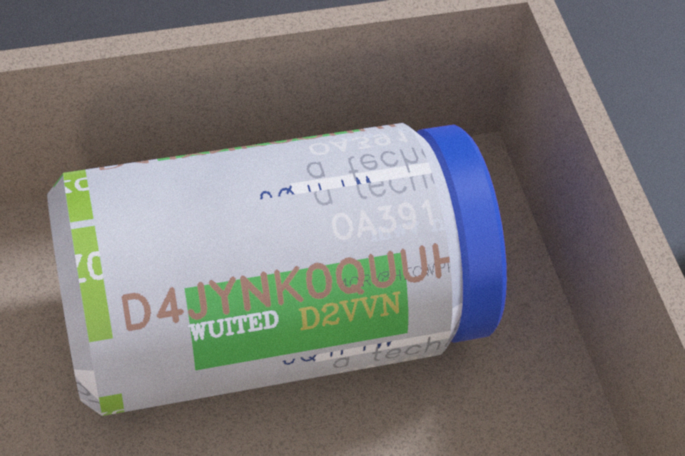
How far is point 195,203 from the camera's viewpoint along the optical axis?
421 millimetres

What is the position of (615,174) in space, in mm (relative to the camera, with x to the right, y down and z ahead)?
(90, -18, 448)

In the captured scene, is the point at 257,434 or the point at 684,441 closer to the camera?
the point at 684,441

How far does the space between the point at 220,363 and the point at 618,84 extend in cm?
24.1

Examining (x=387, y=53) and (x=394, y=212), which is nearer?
(x=394, y=212)

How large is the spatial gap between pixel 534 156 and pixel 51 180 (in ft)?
0.60

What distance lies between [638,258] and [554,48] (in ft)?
0.30

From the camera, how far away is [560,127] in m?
0.48

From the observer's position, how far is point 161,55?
1.552ft

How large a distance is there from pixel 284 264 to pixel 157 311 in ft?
0.14

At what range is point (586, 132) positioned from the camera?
45.9cm

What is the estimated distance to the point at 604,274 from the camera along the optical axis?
463 millimetres

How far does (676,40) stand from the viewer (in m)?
0.59

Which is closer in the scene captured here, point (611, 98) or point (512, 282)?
point (512, 282)

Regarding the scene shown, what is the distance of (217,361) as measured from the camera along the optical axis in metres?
0.42

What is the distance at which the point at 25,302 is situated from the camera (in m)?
0.49

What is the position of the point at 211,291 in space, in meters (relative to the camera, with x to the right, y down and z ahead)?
(-0.040, 0.019, 0.414)

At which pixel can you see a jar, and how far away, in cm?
[275,263], 41.7 cm
